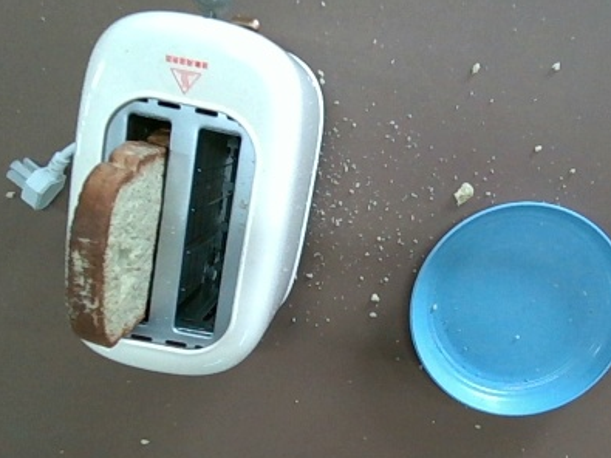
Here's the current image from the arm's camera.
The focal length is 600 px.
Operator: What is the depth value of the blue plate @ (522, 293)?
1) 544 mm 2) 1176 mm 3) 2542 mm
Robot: 1
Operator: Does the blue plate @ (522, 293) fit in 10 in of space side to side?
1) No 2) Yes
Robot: 2
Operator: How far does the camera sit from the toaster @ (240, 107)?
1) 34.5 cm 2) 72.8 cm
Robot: 1
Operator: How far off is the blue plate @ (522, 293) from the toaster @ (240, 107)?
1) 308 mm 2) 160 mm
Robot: 1
